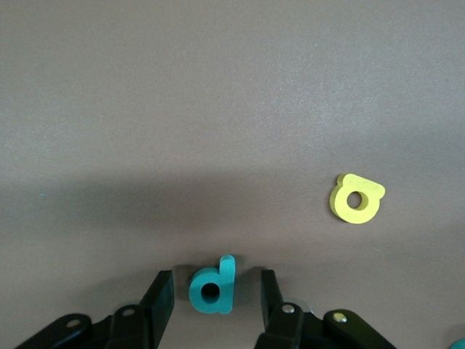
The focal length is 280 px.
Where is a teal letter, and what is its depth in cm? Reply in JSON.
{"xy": [212, 285], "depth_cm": 16.0}
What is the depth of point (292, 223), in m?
0.157
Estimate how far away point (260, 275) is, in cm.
15.9
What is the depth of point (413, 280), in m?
0.162
